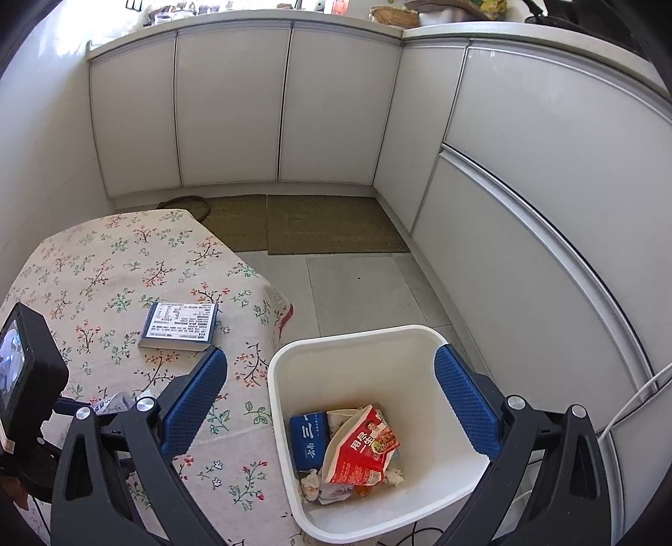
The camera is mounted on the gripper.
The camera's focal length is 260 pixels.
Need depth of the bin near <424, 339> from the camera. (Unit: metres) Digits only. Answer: 0.316
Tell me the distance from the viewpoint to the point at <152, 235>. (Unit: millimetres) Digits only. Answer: 370
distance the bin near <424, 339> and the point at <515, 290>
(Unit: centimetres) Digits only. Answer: 25.1
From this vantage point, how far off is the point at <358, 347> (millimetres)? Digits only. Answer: 306
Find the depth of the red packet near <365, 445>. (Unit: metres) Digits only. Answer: 0.343
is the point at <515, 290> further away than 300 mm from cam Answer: yes
